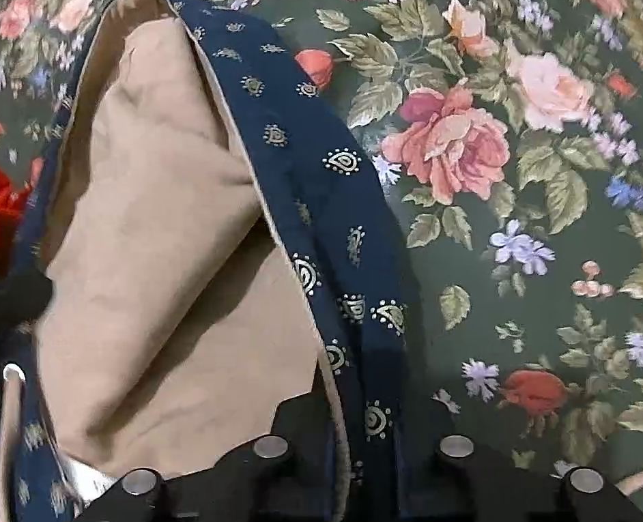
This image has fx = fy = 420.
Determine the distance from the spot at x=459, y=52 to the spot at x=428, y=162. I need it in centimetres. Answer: 6.7
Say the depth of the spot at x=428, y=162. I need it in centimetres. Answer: 17.9
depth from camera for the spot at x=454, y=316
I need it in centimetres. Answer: 15.0
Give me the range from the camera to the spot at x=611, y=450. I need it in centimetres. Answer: 11.3
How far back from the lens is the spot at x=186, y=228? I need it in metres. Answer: 0.138
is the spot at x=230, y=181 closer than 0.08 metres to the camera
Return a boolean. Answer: False
